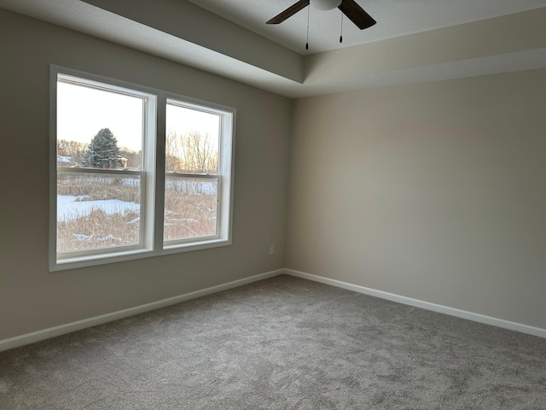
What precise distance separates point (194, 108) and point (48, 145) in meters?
1.56

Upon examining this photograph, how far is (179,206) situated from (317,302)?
1.80 metres

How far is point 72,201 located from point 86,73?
1.04 meters

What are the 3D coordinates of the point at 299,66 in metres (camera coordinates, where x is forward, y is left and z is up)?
(4.27, -0.30, 1.56)

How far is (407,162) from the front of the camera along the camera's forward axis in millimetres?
4188

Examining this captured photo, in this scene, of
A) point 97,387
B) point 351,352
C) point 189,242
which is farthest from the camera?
point 189,242

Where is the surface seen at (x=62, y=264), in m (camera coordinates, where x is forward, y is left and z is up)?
(3.01, 1.66, -0.47)

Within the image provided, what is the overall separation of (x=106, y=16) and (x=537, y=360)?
13.4 ft

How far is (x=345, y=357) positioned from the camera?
2.84 meters

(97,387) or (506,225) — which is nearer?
(97,387)

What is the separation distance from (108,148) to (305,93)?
2.49 metres

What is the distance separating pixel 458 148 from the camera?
12.6 ft

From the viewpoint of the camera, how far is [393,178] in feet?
14.1

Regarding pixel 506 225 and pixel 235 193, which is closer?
pixel 506 225

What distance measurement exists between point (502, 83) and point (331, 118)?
6.08ft

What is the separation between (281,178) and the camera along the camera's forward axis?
5113 millimetres

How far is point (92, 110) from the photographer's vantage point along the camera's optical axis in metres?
3.26

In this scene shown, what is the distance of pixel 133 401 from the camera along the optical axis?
2197 millimetres

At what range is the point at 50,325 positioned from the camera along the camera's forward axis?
2.99 meters

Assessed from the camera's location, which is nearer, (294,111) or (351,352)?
(351,352)

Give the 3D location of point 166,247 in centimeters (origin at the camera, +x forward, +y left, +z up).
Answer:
(386, 108, -43)

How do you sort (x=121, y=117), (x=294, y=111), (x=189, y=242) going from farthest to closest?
(x=294, y=111)
(x=189, y=242)
(x=121, y=117)

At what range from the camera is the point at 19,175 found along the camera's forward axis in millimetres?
2760
